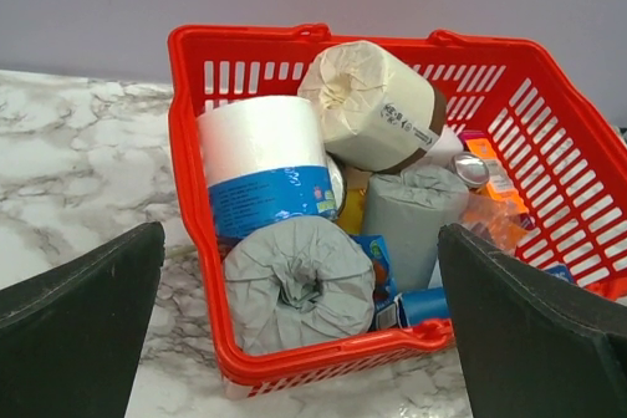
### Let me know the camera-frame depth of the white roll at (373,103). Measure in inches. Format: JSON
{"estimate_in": 17.3}

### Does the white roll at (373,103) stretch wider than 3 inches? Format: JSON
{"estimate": true}

